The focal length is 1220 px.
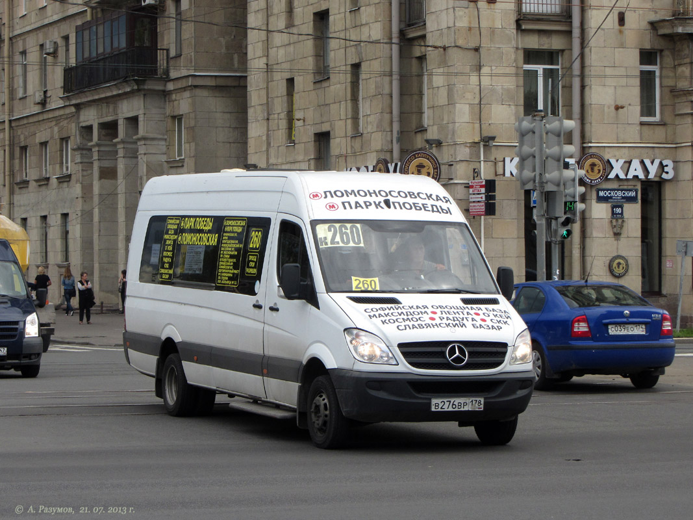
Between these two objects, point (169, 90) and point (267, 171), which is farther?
point (169, 90)

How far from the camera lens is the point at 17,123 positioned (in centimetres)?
5422

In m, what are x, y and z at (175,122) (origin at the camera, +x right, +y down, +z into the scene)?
(-5.96, -4.77, 42.41)

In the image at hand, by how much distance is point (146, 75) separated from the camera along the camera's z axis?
42.1 m

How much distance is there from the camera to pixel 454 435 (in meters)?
11.3

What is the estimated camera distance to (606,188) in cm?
3067

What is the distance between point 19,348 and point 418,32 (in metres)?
16.5

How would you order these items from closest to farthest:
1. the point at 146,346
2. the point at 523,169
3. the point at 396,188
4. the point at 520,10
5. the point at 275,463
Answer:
the point at 275,463, the point at 396,188, the point at 146,346, the point at 523,169, the point at 520,10

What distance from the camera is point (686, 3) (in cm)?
3112

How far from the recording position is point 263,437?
11.2 metres

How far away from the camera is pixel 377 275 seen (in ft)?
34.1

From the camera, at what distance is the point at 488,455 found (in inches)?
391

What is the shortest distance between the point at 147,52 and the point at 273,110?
24.0 feet

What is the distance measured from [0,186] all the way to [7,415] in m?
45.2

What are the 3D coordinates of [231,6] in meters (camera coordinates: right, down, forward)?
(-3.85, -8.47, 40.84)

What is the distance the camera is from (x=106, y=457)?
9.72 m

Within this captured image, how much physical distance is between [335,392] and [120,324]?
28564 millimetres

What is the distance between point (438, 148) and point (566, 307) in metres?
15.2

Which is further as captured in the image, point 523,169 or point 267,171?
point 523,169

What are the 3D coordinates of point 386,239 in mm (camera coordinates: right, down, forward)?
(347, -179, 10688)

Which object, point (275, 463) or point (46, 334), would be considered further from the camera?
point (46, 334)

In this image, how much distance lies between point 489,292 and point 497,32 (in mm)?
20595

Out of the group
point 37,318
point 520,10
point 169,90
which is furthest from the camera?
point 169,90
